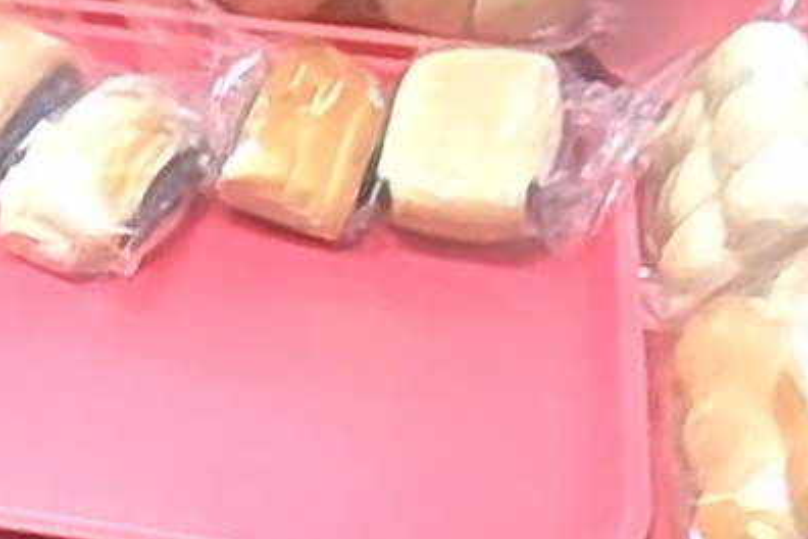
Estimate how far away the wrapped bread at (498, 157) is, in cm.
65.9
